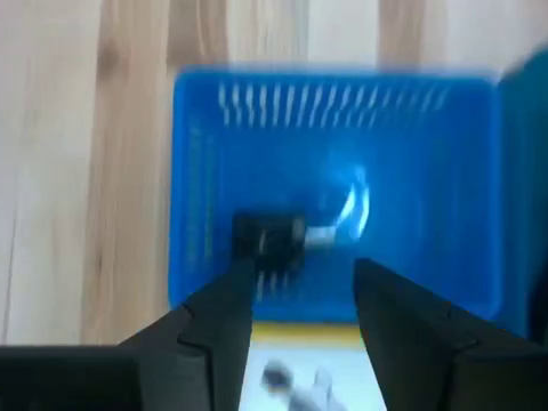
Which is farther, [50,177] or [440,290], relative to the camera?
[50,177]

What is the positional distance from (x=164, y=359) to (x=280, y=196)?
0.187 metres

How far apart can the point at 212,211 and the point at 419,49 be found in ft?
0.545

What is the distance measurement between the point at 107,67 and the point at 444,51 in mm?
214

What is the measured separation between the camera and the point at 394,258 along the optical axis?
22.3cm

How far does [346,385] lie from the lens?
0.610 feet

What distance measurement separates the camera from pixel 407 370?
0.074 meters

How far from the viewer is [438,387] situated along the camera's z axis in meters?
0.062

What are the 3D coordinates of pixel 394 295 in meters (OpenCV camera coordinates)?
(0.026, 0.019, 0.079)

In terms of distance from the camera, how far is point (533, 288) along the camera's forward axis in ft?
0.724

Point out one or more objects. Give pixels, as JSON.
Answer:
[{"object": "pale cord", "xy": [321, 236]}]

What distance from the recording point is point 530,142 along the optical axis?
229 millimetres

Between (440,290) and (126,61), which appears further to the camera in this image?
(126,61)

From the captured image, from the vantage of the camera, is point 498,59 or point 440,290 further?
point 498,59

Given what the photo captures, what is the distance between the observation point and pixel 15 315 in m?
0.220

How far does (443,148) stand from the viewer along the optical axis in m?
0.211

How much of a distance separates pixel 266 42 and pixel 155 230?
0.137 meters

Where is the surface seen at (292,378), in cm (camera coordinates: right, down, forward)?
(0.9, 8.8, 18.7)
